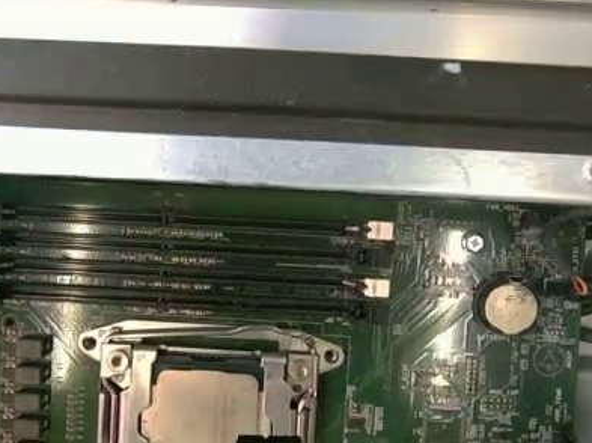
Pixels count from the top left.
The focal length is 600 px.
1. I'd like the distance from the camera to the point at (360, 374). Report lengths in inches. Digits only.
9.3
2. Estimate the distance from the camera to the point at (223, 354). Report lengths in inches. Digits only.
8.9
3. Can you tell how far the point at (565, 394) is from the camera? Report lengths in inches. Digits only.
9.7
